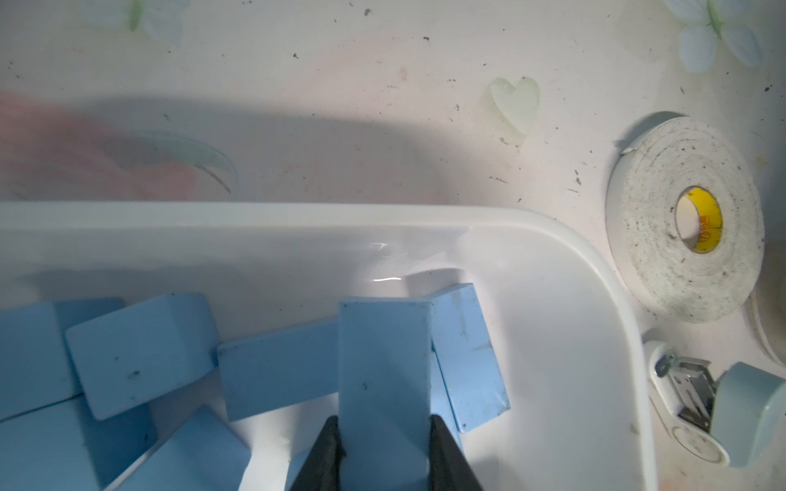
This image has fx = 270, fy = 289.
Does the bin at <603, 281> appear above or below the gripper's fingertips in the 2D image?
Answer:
Above
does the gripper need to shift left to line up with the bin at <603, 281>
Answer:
No
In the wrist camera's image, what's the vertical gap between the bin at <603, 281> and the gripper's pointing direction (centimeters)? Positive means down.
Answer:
-4.1
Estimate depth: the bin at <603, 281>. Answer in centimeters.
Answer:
9.2
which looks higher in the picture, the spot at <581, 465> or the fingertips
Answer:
The fingertips
